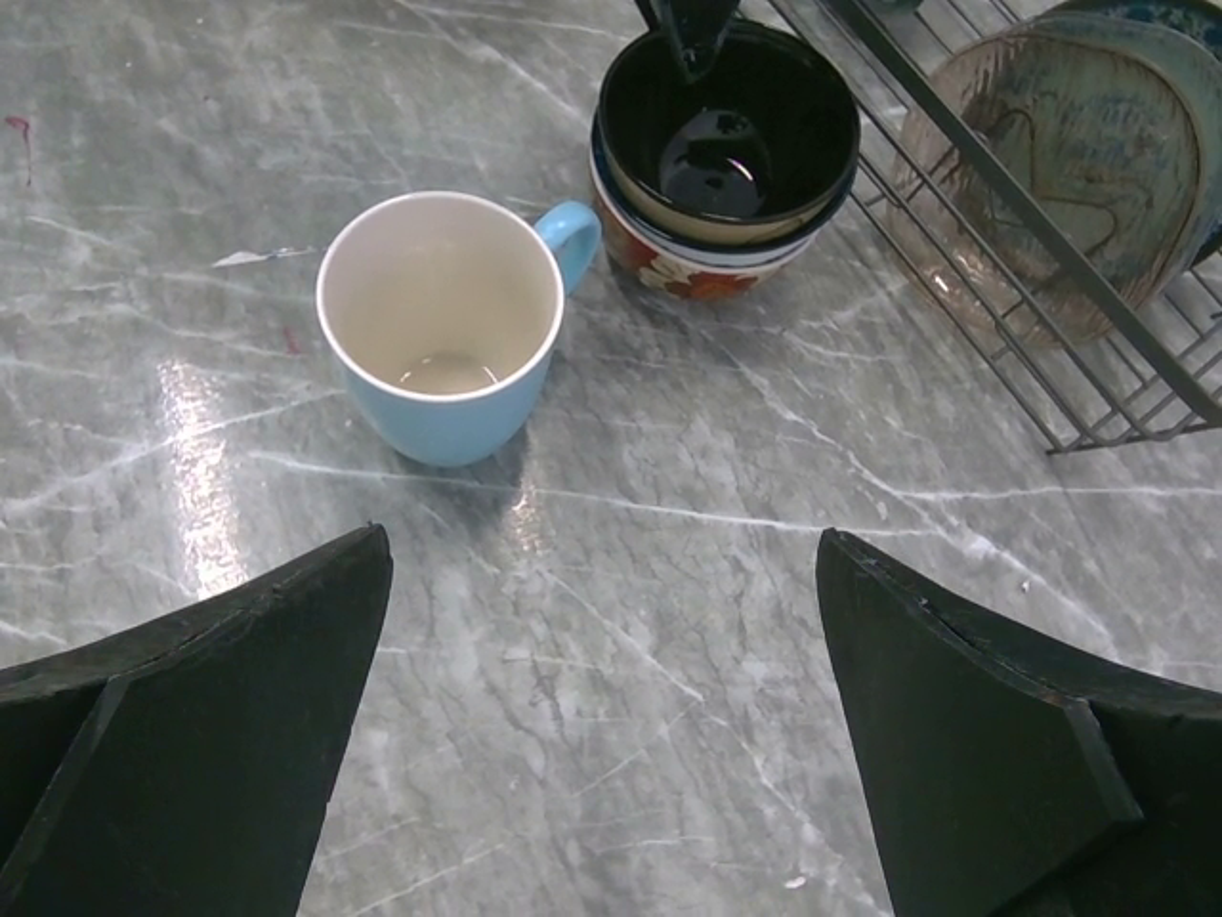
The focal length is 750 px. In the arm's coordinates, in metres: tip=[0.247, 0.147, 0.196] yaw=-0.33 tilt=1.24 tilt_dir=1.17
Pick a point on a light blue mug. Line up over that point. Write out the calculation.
Light blue mug: pixel (443, 291)
Where the gripper would land: (527, 649)
Error right in the image: about -0.045 m
Error up in the image: about 0.136 m
Image right, in the arm's axes = (cos(yaw), sin(yaw)) = (cos(-0.33), sin(-0.33)) = (0.946, -0.324)
Image up, in the arm's axes = (-sin(yaw), cos(yaw)) = (0.324, 0.946)
Move = error right * image right + error up * image up = -0.045 * (0.946, -0.324) + 0.136 * (0.324, 0.946) = (0.001, 0.143) m
New position = tip + move = (0.247, 0.147) + (0.001, 0.143) = (0.248, 0.290) m
Distance to move = sqrt(0.001^2 + 0.143^2) = 0.143 m
Lined up to begin with (within 0.02 m)? 0.143 >= 0.02, so no
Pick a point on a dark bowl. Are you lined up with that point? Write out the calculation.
Dark bowl: pixel (732, 157)
Where the gripper would land: (527, 649)
Error right in the image: about 0.083 m
Error up in the image: about 0.230 m
Image right, in the arm's axes = (cos(yaw), sin(yaw)) = (cos(-0.33), sin(-0.33)) = (0.946, -0.324)
Image up, in the arm's axes = (-sin(yaw), cos(yaw)) = (0.324, 0.946)
Move = error right * image right + error up * image up = 0.083 * (0.946, -0.324) + 0.230 * (0.324, 0.946) = (0.153, 0.191) m
New position = tip + move = (0.247, 0.147) + (0.153, 0.191) = (0.400, 0.338) m
Distance to move = sqrt(0.153^2 + 0.191^2) = 0.245 m
Lined up (within 0.02 m)? 0.245 >= 0.02, so no
